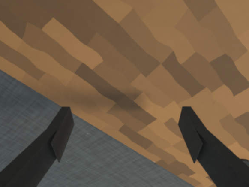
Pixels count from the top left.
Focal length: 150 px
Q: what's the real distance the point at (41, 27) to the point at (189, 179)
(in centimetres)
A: That's roughly 25.3 centimetres.
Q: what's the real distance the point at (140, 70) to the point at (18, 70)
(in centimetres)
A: That's roughly 10.1 centimetres.
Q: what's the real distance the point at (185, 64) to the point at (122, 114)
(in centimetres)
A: That's roughly 7.3 centimetres.
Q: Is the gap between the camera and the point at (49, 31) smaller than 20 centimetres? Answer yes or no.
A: Yes.
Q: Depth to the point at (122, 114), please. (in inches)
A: I'd estimate 5.9 inches.
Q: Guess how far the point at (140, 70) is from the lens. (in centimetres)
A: It's 12.4 centimetres away.
